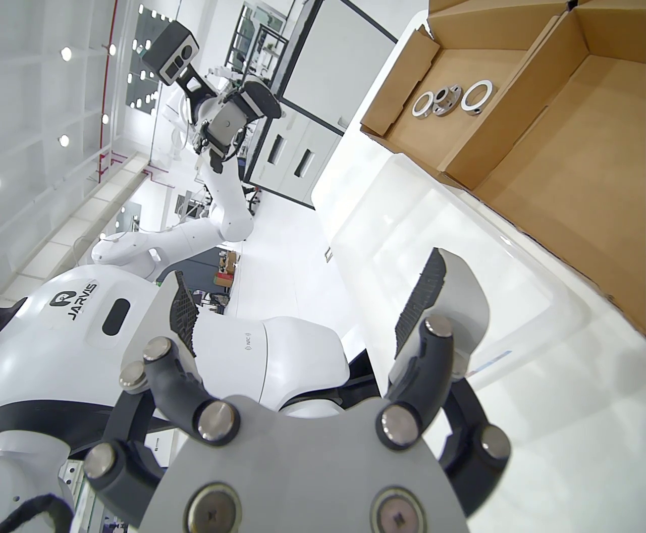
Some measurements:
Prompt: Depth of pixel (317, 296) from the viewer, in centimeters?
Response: Roughly 217.5 centimeters.

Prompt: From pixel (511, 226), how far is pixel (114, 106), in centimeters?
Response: About 742.3 centimeters.

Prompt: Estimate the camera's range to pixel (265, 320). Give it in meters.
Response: The camera is 0.560 meters from pixel (265, 320).

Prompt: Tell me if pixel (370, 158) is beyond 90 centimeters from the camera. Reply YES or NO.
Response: NO

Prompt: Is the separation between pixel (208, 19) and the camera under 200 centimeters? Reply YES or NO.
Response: NO

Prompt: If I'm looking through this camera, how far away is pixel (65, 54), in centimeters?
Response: Estimated at 353.3 centimeters.

